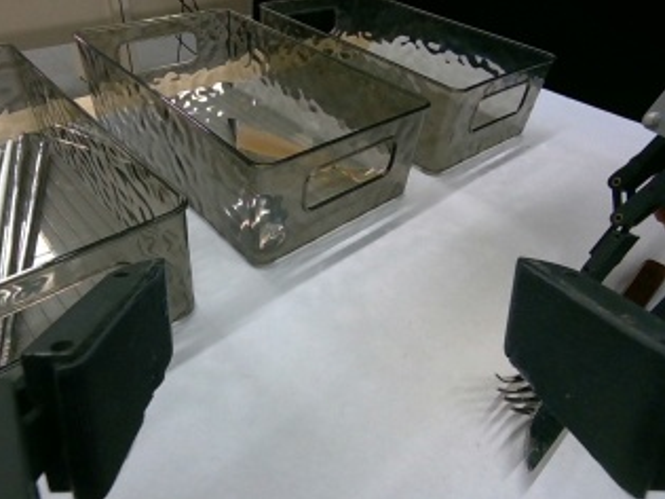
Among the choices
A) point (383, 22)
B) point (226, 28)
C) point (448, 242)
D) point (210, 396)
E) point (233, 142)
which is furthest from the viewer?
point (383, 22)

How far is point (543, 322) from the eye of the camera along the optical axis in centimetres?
8.4

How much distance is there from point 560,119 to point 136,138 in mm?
442

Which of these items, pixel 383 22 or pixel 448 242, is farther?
pixel 383 22

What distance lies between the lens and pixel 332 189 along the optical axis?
0.36 m

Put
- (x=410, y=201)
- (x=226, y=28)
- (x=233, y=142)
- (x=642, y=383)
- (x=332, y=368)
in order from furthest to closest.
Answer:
(x=226, y=28) → (x=233, y=142) → (x=410, y=201) → (x=332, y=368) → (x=642, y=383)

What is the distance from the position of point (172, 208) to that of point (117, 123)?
0.634ft

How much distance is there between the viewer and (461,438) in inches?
8.83

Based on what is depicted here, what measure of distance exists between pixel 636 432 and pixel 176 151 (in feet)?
0.99

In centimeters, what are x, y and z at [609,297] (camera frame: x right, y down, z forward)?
(4.5, 0.8, 7.7)

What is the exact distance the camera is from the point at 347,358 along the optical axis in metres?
0.25

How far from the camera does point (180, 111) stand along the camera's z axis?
281 mm

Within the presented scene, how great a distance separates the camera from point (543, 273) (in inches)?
3.35

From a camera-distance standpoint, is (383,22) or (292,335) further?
(383,22)

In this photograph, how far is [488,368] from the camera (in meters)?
0.26

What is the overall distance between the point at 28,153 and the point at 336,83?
0.846 ft

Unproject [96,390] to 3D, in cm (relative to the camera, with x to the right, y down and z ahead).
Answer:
(-3.4, 2.0, 6.4)

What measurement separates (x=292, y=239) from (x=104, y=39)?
263mm

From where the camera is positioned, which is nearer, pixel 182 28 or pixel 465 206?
pixel 465 206

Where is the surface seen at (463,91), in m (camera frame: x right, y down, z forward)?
(0.099, -0.119, 0.354)

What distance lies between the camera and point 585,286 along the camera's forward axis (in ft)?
0.26

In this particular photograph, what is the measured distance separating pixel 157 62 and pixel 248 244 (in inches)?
10.25

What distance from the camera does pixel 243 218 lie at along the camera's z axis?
0.909ft
